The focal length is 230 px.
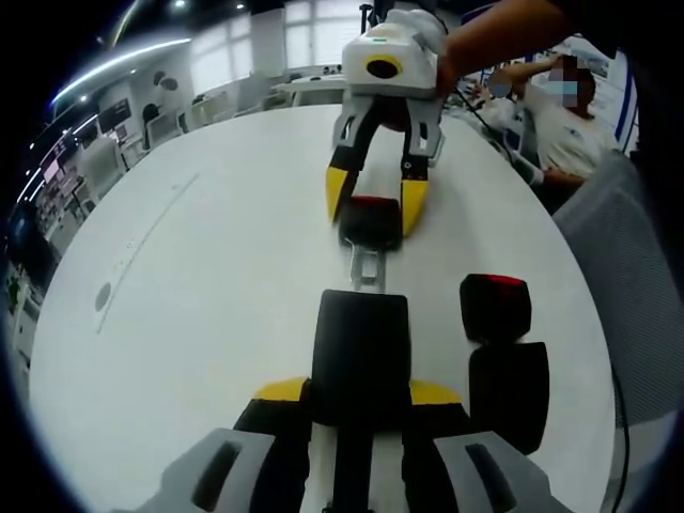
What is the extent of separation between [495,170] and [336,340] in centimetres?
40.0

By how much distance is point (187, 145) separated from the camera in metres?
0.46

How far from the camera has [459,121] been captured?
54.0cm

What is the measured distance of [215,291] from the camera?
0.16 m

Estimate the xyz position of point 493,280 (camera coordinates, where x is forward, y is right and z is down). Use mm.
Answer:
(138, 99, 2)

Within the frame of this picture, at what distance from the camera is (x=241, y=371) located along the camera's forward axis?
0.417ft

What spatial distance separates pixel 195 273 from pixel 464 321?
228 millimetres

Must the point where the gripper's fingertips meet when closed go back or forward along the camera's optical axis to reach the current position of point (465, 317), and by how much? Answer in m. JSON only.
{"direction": "forward", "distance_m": 0.025}

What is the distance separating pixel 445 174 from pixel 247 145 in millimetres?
370

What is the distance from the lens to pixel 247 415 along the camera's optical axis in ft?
0.23

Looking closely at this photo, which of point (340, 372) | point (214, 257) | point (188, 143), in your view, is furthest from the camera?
point (188, 143)

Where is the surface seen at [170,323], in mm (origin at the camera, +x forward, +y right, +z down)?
(143, -153, 38)

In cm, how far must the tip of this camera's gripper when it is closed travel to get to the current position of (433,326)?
6.7

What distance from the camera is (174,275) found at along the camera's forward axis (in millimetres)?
173

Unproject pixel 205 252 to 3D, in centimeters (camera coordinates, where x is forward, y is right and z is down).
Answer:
(19.0, -14.4, -2.4)

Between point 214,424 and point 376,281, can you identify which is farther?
point 376,281

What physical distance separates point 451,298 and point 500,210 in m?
0.17

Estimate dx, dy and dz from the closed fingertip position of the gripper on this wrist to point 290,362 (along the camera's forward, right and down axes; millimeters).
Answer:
(17, -43, -5)

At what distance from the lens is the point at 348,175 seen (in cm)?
19.2

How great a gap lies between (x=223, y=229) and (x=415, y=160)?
0.653ft

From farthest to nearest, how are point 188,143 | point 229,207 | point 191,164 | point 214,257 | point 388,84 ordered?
point 188,143 → point 191,164 → point 229,207 → point 214,257 → point 388,84

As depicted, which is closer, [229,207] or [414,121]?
[414,121]

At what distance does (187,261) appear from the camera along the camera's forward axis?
0.18 m

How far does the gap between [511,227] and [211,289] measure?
0.32m

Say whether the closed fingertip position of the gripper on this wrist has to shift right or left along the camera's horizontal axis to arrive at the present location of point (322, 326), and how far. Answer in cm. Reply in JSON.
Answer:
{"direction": "left", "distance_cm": 1.9}

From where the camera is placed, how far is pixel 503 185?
0.927 feet
